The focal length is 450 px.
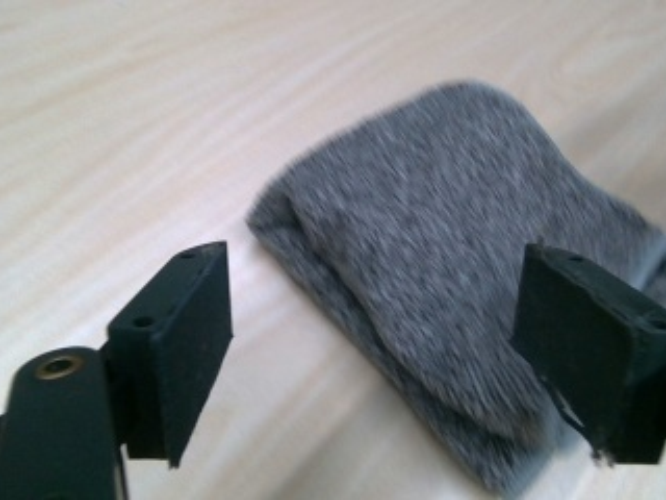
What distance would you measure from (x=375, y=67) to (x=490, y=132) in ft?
0.34

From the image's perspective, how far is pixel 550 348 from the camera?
9.0cm

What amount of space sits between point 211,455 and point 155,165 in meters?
0.13

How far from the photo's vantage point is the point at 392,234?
172 mm

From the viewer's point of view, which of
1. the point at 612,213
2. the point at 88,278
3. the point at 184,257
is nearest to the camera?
the point at 184,257

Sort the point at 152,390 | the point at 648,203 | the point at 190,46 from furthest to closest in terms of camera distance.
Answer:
the point at 190,46
the point at 648,203
the point at 152,390

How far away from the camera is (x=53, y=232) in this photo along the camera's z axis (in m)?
0.18

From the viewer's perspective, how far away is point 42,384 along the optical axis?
64 millimetres

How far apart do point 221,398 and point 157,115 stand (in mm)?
149

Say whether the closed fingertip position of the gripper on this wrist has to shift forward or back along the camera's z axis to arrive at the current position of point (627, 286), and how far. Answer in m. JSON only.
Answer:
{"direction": "back", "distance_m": 0.033}

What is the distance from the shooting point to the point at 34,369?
6.7 cm

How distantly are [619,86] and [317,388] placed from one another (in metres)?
0.28

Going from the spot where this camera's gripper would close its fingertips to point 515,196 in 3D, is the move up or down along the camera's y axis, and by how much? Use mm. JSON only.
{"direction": "up", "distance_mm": 30}

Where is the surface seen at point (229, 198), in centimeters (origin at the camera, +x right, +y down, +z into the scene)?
(-4.7, -2.3, 20.6)

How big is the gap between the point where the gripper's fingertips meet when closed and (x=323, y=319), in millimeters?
69

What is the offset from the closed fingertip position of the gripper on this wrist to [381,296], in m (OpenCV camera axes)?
(0.007, 0.009, 0.050)

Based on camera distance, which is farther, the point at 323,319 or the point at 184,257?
the point at 323,319

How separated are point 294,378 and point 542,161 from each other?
14.3 cm

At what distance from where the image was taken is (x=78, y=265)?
179 millimetres

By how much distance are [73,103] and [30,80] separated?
0.03m

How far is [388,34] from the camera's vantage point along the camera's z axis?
0.967 ft

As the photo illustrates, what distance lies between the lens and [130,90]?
0.779ft

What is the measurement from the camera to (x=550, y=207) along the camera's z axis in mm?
195

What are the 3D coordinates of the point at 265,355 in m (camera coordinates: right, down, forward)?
(-0.025, 0.039, 0.168)

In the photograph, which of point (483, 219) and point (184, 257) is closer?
point (184, 257)

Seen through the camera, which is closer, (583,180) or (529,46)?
(583,180)

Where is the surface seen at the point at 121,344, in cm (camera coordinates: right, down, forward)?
(-3.2, 1.5, 6.9)
